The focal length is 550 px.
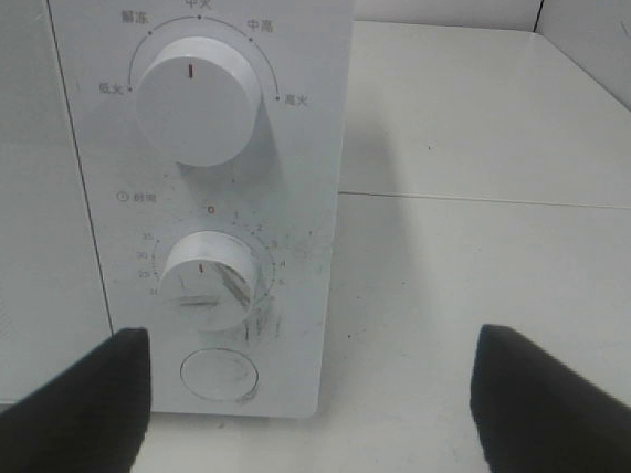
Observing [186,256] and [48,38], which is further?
[186,256]

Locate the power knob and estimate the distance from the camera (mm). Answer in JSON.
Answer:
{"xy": [197, 102], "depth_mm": 166}

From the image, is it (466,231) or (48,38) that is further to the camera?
(466,231)

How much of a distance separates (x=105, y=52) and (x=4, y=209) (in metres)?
0.078

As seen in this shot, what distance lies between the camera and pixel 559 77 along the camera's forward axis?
796 mm

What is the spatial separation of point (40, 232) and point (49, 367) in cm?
7.7

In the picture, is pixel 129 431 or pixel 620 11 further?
pixel 620 11

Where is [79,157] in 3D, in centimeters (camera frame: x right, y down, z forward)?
(-8.4, -2.8, 19.7)

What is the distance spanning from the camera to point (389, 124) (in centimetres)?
62.6

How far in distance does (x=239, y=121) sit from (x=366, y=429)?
0.191 meters

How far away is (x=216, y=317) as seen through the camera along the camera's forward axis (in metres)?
0.215

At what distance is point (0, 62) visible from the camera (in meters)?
0.178

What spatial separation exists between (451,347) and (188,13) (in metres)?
0.257

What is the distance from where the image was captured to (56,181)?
202 millimetres

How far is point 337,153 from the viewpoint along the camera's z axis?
0.193m

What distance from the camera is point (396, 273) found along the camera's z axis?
40.4 cm

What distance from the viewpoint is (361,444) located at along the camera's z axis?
286 millimetres

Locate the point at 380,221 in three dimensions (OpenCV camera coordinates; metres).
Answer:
(0.054, -0.013, 0.460)
